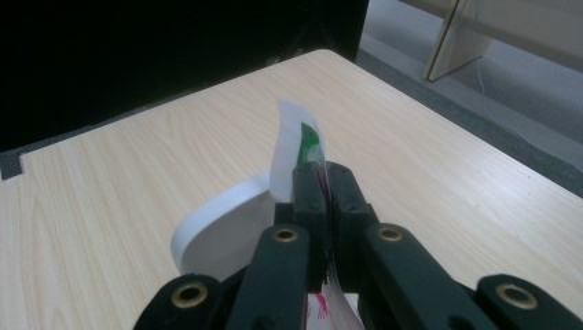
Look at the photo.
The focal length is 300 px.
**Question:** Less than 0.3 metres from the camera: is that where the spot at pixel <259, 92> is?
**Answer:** nope

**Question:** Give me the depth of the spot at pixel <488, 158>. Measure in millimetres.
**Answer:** 401 millimetres

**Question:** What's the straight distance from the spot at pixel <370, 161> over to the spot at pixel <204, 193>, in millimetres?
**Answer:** 214 millimetres

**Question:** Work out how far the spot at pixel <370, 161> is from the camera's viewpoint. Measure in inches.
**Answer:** 15.5 inches

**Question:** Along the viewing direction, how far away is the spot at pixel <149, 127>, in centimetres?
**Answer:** 42.6 centimetres

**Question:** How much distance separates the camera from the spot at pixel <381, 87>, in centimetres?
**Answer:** 50.5 centimetres

